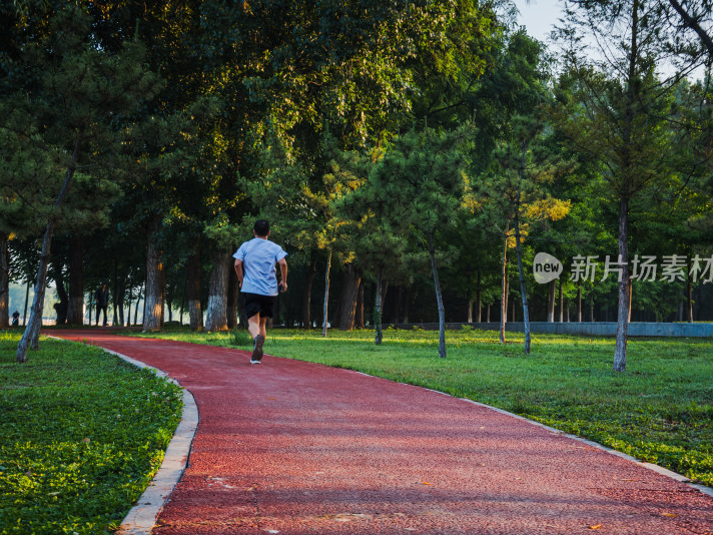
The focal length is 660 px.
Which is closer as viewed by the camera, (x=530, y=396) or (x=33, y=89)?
(x=530, y=396)

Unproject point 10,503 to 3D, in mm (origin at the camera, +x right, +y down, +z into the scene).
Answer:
(-1906, 1299, 3639)

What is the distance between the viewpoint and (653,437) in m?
6.67

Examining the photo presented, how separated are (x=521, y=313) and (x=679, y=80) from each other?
184 ft

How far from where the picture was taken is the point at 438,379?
37.5ft

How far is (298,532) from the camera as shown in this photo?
3.38 metres

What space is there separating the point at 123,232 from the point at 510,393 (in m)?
21.2

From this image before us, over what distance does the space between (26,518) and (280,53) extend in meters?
18.5

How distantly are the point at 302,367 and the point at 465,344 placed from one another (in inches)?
534

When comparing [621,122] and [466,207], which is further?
[466,207]

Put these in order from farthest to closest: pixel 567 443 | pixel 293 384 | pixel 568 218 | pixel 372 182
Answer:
pixel 568 218 → pixel 372 182 → pixel 293 384 → pixel 567 443

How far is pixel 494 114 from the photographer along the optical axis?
34991mm

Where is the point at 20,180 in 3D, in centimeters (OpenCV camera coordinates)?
(-662, -171, 1303)

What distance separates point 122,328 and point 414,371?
29.2 metres

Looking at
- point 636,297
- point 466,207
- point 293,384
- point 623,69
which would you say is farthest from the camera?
point 636,297

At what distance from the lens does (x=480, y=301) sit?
50123 millimetres

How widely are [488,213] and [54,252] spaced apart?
29117mm

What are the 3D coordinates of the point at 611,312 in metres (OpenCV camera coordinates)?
(29.99, 5.25, 77.97)

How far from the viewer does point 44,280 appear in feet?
44.5

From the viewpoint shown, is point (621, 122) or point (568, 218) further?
point (568, 218)

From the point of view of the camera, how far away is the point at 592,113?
13.7 m

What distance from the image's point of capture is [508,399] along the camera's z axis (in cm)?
911

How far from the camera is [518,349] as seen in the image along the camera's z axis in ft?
73.0
